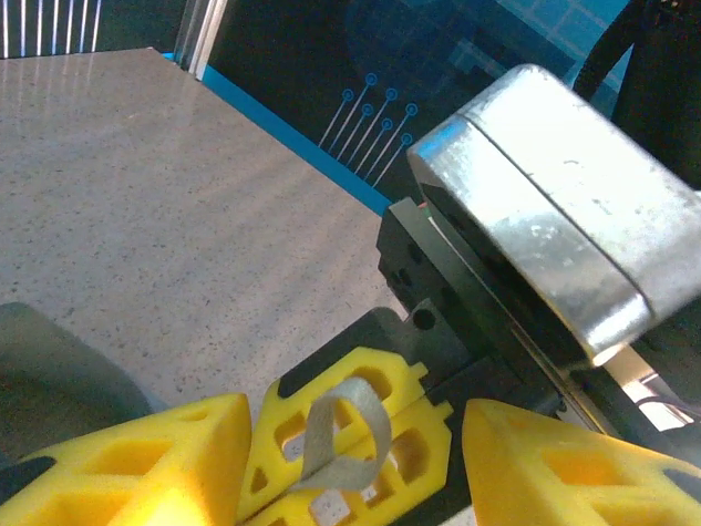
Question: depth of pixel <251, 364>
Give it in inches. Write numbers in words.
Answer: fourteen inches

Question: Estimate the camera's range to pixel <276, 125>. Give it in inches. Write numbers in words.
Answer: twenty-eight inches

Question: Of pixel <334, 279> and pixel <32, 233>, which is a longer way from the camera?
Answer: pixel <334, 279>

Question: From where the camera stands, is pixel <334, 189> or pixel <615, 198> closer?
Answer: pixel <615, 198>

Question: What's the distance between pixel <334, 279> and pixel <276, 125>, in inches? Write numbers in words.
Answer: fourteen inches

Question: Say the depth of pixel <327, 176>. Give it in inches. Write numbers in words.
Answer: twenty-seven inches

